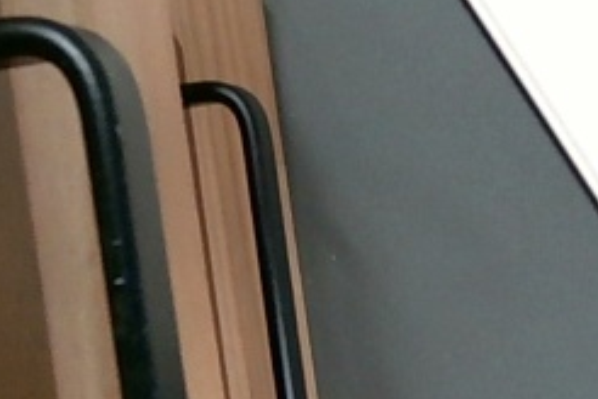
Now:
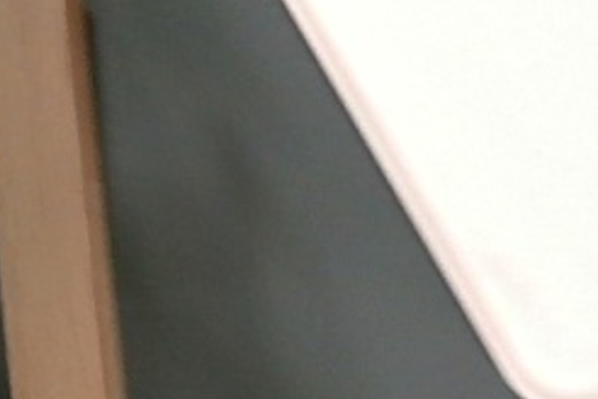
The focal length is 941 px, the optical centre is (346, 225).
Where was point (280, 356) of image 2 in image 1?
[463, 322]
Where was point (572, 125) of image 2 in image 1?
out of view
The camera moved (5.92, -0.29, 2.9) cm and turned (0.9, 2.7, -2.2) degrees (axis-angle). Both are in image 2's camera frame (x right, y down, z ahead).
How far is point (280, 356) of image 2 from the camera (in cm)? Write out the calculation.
Match in image 1: (463, 322)
Lens distortion: small
With the camera's turn undone = (463, 322) rotated by (-0.9, -2.7, 2.2) degrees = (414, 340)
Disparity in x = 414 − 280 = 134 px
Pixels from centre = 414 − 346 = 68 px
Depth = (focal length × move right − pixels from centre × move ahead) ÷ disparity = (941 × 5.92 − 68 × 2.9) ÷ 134 = (5570.72 − 197.2) ÷ 134 = 5373.52 ÷ 134 = 40.1 cm
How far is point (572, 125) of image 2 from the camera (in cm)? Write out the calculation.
Match in image 1: out of view, so can't triangulate
Depth ≈ 36.9 cm
